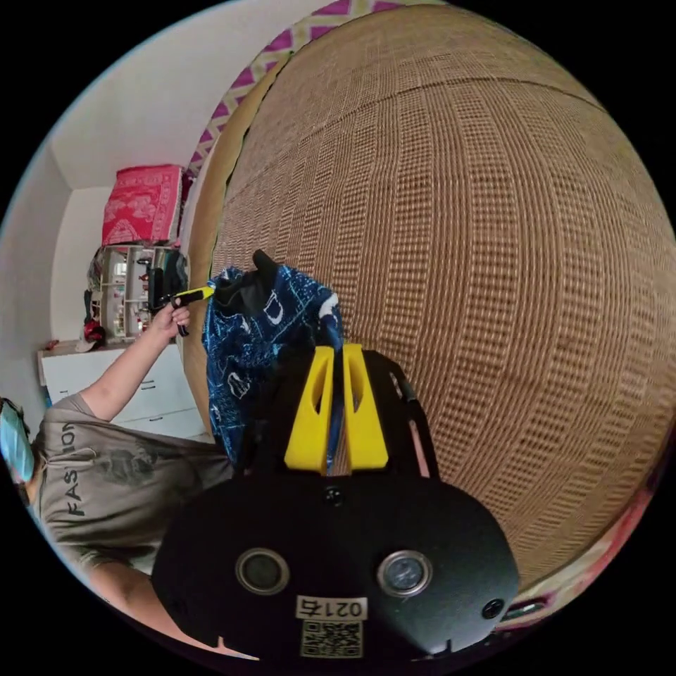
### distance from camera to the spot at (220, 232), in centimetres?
From where the picture was taken, the spot at (220, 232) is about 38.1 cm away.

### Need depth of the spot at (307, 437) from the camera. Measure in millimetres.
In this image, the depth of the spot at (307, 437) is roughly 67 mm.

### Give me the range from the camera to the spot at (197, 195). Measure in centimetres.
The depth of the spot at (197, 195) is 87.2 cm.

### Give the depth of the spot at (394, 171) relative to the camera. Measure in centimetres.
The camera is separated from the spot at (394, 171) by 12.0 cm.

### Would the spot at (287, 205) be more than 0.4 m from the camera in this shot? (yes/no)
no

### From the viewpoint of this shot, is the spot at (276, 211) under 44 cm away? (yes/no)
yes

